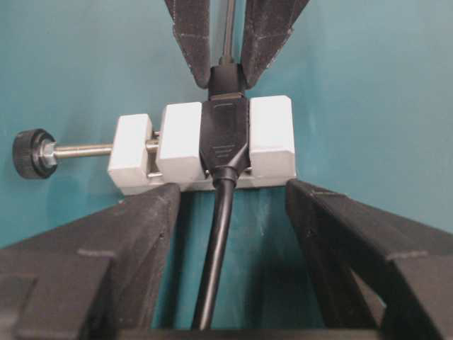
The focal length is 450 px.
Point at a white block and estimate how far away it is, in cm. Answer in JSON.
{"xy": [128, 169], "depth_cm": 15.1}
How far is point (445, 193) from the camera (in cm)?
16.5
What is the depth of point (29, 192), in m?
0.191
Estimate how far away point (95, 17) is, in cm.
23.3
